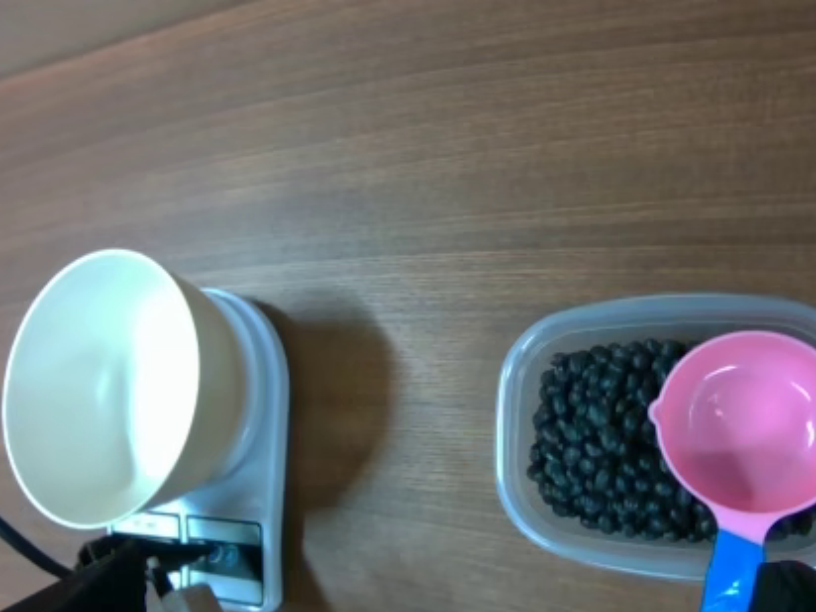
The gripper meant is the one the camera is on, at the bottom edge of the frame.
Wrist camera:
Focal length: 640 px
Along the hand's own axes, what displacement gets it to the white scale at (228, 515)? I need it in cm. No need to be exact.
left 15 cm, down 20 cm, forward 27 cm

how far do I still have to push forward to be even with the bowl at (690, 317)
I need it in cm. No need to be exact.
around 20 cm

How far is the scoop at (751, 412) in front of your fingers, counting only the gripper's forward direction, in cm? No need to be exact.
around 17 cm

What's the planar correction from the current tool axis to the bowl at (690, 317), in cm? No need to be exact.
right 10 cm, down 3 cm

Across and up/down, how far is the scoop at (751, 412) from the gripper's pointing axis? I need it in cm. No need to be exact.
right 13 cm, down 7 cm

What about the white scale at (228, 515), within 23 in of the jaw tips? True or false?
true

